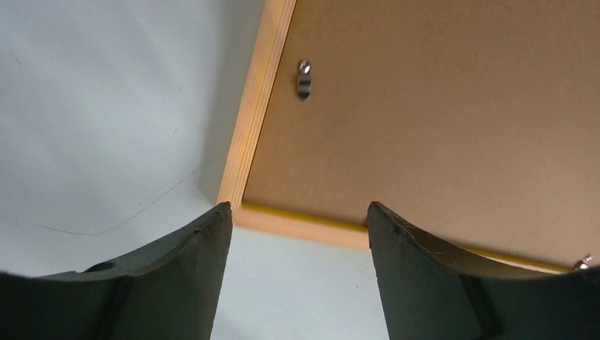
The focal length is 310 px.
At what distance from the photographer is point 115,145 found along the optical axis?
19.2 cm

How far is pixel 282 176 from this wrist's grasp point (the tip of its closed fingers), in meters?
0.060

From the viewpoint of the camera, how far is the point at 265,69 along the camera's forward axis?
0.585 feet

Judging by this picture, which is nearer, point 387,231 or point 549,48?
point 387,231

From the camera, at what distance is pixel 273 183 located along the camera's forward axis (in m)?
0.207

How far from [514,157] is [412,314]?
191 millimetres

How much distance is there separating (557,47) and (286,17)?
180 mm

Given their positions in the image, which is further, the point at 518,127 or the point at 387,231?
the point at 518,127

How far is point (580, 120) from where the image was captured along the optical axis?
22.0 centimetres

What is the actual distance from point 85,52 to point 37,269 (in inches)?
6.38

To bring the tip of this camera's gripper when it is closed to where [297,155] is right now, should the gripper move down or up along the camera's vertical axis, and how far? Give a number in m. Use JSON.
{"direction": "up", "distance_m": 0.029}

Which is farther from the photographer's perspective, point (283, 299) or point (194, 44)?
point (283, 299)

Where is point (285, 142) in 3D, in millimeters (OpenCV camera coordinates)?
(-11, -18, 199)

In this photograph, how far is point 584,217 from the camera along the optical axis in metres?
0.250

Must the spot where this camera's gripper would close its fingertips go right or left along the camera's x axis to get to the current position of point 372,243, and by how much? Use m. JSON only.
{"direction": "right", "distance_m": 0.034}

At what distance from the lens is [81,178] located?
197mm

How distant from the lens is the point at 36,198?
0.198 m

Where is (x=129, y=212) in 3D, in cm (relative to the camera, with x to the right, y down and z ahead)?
(-12.0, 3.0, 21.1)

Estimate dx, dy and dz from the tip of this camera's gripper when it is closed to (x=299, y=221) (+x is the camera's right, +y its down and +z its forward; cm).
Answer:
(0.0, 1.8, 7.1)

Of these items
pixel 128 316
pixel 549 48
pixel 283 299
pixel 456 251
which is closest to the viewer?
pixel 128 316

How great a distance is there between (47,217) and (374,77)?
0.775ft

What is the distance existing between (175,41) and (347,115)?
0.112 m

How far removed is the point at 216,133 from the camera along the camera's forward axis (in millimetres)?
198

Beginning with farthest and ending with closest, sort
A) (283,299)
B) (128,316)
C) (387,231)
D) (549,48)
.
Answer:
(283,299) > (549,48) > (387,231) > (128,316)

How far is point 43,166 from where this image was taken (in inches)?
7.52

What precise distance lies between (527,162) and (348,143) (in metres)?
0.141

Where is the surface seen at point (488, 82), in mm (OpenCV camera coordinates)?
(124, -59, 201)
